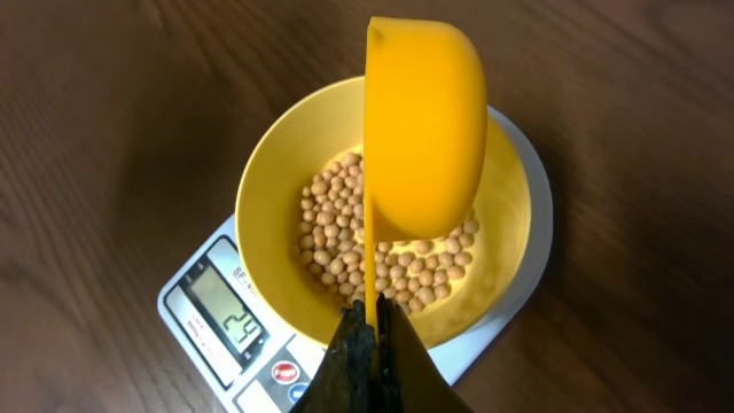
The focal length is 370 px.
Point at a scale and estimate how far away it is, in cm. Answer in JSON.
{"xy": [256, 360], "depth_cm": 19.8}
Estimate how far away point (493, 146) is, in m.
0.15
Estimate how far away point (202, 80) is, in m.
0.29
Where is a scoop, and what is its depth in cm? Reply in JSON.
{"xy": [401, 156], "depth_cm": 9.6}
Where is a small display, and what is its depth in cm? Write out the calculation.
Position in the image: (235, 321)
Endpoints: (213, 318), (238, 298)
Span in the image = √((238 - 213)² + (318 - 298)²) = 32 px
Actual span ≈ 1.8 cm
Depth = focal length × actual span / span in the image = 370 × 1.8 / 32 = 20.8 cm
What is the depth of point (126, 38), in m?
0.32
